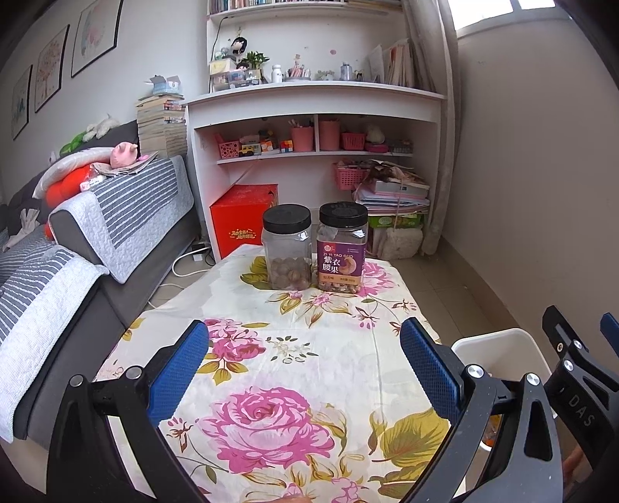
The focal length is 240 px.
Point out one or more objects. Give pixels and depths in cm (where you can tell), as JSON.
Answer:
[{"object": "red box", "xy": [243, 218], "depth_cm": 97.9}, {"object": "grey sofa", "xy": [77, 247]}, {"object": "floral tablecloth", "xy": [293, 348], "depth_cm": 37.2}]

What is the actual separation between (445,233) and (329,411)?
103.4 centimetres

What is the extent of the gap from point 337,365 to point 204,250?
0.993 metres

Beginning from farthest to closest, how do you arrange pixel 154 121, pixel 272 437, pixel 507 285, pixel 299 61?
pixel 299 61 > pixel 154 121 > pixel 507 285 > pixel 272 437

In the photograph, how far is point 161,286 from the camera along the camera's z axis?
3.007 ft

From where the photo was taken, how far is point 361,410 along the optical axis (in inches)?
10.54

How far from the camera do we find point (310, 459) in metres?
0.211

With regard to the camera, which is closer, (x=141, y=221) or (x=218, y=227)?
(x=141, y=221)

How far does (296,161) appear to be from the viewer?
1218mm

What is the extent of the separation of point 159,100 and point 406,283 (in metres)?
1.363

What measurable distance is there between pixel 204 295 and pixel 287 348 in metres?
0.254

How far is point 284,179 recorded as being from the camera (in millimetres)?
1265

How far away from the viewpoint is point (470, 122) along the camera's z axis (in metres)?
0.677

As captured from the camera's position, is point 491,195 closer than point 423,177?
Yes

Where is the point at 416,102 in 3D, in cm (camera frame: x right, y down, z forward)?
(42.5, -58.4, 69.5)

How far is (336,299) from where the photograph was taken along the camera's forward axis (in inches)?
18.35

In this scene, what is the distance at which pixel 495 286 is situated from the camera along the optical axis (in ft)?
2.176

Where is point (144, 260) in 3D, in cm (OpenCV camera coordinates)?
(-62.5, 1.7, 77.4)
